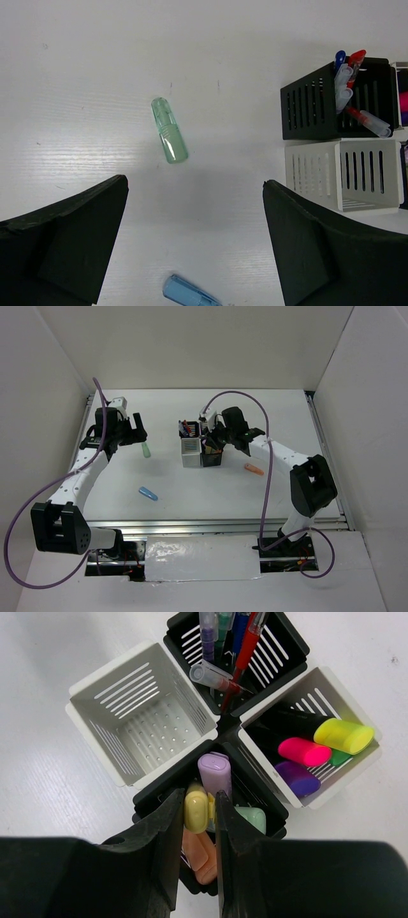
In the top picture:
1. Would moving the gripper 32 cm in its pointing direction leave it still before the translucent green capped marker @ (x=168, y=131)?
No
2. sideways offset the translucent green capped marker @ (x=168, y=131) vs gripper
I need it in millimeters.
39 mm to the left, more or less.
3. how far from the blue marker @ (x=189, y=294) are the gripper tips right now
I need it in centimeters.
Estimated at 23 cm.
